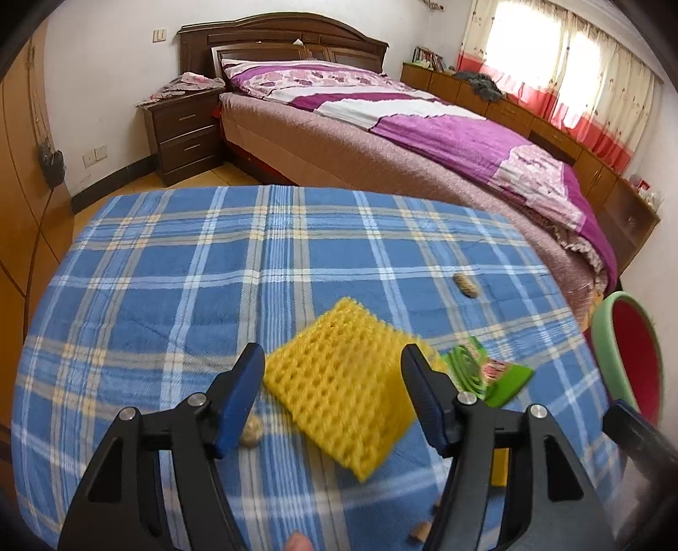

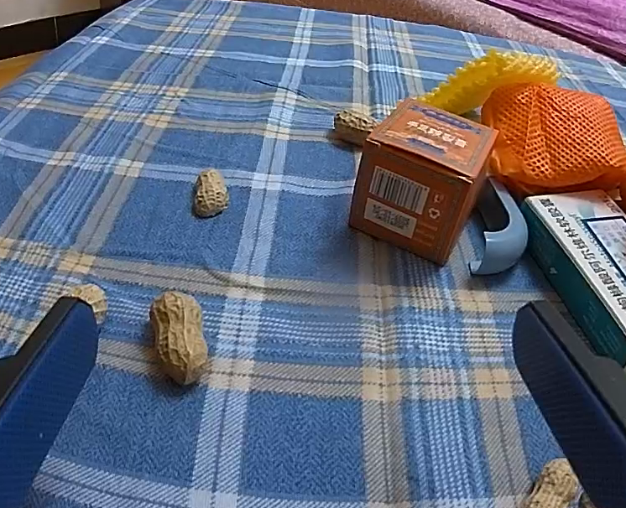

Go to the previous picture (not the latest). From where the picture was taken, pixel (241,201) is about 24.3 cm away.
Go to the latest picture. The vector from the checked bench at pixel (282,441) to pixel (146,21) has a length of 37.0 cm.
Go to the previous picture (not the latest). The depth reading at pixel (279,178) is 111.1 cm.
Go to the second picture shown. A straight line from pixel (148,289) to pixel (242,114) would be 13.8 cm long.
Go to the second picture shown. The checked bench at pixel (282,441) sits 14.4 cm from the camera.
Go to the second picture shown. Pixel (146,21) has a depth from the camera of 38.6 cm.
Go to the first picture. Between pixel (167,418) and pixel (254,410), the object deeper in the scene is pixel (254,410).
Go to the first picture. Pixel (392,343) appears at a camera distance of 13.7 cm.
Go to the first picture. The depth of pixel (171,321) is 14.9 cm.
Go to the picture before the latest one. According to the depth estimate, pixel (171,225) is 20.8 cm from the camera.
